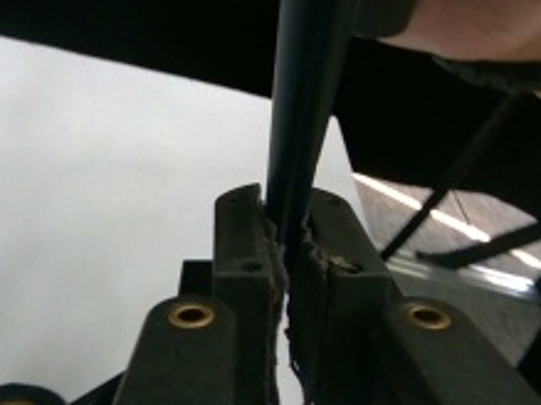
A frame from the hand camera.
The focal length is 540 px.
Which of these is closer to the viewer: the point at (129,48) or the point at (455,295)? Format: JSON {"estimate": "point at (129,48)"}
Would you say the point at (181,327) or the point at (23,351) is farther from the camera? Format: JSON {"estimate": "point at (23,351)"}
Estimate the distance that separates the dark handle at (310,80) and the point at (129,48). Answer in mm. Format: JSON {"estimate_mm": 1101}
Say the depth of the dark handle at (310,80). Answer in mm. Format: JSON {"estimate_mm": 70}
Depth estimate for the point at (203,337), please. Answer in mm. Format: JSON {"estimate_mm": 69}
